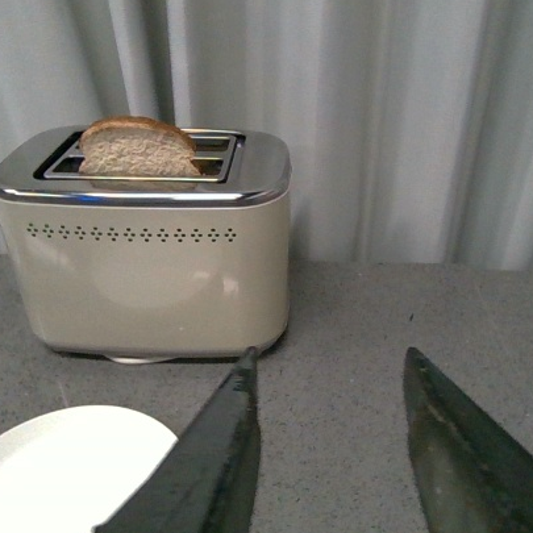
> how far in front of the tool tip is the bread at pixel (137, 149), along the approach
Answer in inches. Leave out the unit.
12.7
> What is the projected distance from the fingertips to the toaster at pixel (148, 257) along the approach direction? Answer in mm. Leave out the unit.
288
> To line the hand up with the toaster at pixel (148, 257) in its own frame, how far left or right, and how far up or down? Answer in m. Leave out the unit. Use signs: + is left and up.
[0.114, -0.154]
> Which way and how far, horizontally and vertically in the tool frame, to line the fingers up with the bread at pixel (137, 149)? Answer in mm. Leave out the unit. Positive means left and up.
[120, -74]
